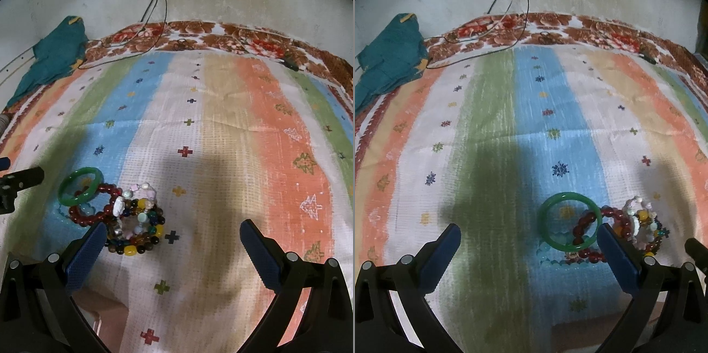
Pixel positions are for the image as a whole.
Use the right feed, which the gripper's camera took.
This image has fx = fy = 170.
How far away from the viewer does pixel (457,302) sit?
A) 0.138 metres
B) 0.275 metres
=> A
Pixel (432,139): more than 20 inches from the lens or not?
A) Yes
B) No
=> B
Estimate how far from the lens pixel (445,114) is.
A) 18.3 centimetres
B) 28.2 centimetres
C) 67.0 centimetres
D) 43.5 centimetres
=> B
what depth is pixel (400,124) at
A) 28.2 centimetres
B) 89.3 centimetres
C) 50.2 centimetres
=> A
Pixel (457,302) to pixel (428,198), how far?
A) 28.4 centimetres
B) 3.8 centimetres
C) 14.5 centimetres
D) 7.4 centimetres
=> C
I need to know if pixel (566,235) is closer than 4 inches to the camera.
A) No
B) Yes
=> A
